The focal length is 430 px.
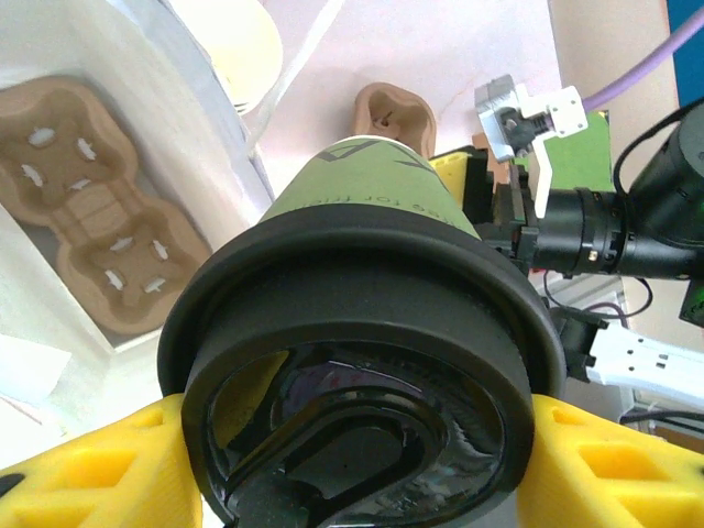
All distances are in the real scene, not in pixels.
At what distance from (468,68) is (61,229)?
53.7 cm

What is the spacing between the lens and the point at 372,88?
46.7 cm

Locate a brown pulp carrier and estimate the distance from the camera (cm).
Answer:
(94, 235), 36.7 cm

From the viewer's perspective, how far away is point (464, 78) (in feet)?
1.98

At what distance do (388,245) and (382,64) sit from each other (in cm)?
52.7

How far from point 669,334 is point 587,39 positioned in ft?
1.73

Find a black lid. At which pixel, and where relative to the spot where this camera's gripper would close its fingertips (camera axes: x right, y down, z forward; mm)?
[363,375], offset (0, -15, -18)

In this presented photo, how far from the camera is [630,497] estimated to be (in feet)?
0.19

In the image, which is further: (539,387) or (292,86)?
(292,86)

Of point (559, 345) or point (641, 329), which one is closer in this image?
point (559, 345)

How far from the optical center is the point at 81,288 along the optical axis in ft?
1.18

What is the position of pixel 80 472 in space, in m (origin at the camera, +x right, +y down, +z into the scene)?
(-0.046, 0.035, 0.072)

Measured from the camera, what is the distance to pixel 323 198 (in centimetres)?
9.6

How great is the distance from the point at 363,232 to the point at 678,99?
0.79 metres

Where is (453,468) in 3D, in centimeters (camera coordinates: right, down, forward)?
(2.0, 4.0, 8.5)

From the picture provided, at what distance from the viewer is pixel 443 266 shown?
0.08 m

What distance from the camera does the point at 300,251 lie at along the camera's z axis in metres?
0.08

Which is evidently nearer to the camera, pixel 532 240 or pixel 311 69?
pixel 532 240

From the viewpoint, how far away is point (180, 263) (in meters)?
0.40
